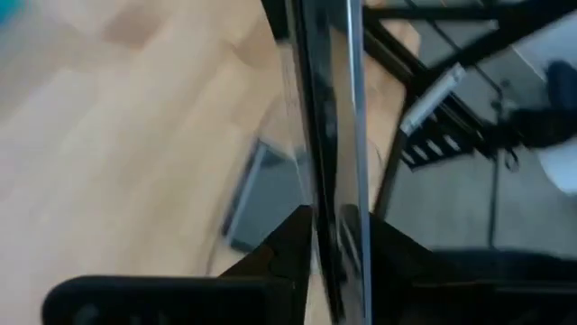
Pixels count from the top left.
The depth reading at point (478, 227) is 2.02m.
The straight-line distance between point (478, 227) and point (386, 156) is 1.89m.
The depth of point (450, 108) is 0.67m.
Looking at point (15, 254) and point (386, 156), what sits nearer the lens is point (15, 254).
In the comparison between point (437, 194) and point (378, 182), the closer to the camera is point (378, 182).
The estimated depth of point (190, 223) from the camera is 0.36m.
